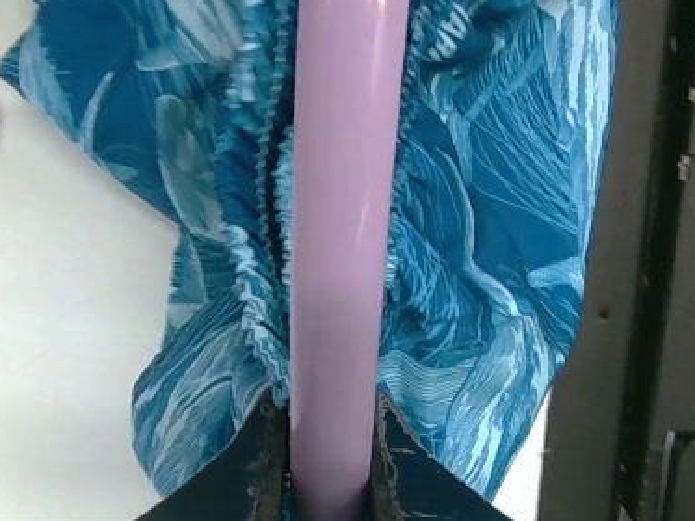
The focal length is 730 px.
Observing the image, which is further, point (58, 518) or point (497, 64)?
point (58, 518)

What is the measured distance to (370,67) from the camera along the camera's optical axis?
0.084 meters

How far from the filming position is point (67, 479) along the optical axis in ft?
1.042

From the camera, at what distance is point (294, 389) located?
99 mm

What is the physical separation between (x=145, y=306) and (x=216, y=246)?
0.230 ft

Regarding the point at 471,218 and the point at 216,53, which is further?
the point at 216,53

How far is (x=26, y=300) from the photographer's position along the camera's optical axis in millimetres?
312

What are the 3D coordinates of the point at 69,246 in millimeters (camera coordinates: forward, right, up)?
(308, -118, 6)

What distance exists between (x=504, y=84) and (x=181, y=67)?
0.350 feet

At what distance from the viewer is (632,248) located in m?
0.299

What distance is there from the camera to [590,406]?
0.307 m

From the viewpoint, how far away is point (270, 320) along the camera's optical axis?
11.8 cm

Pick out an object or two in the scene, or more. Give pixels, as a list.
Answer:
- hanger (352, 93)

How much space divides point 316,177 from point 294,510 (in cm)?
5.1

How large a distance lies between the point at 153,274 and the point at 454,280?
0.521 feet

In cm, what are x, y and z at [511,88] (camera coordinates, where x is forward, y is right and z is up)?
(22.1, 4.9, 5.1)

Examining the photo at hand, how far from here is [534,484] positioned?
0.997 feet
